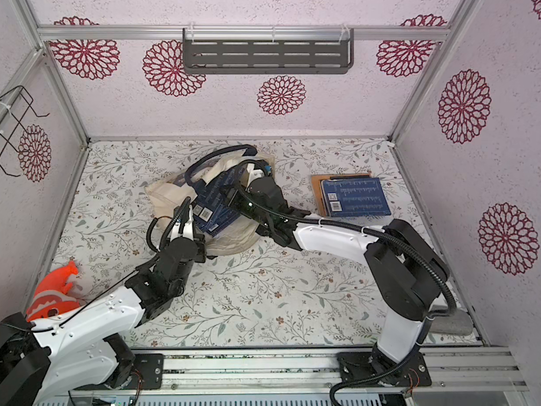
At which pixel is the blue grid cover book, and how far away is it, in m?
(342, 197), 1.028 m
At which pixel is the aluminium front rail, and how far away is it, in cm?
(476, 370), 77.0 cm
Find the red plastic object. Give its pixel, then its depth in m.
(50, 298), 0.782 m
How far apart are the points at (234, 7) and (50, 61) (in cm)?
57.5
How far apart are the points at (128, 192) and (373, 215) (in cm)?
78.0
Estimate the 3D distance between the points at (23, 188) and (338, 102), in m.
1.047
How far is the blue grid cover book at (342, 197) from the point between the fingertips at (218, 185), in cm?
41.4
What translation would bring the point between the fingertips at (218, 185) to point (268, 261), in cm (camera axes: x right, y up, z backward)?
14.2, -21.9, -4.9
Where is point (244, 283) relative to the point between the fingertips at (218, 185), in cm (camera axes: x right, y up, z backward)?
7.0, -26.5, -0.4
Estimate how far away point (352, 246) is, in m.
0.550
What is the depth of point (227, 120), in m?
1.225
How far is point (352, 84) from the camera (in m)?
1.110
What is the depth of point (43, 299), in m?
0.783
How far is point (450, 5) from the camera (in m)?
0.910
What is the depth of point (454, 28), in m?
0.925
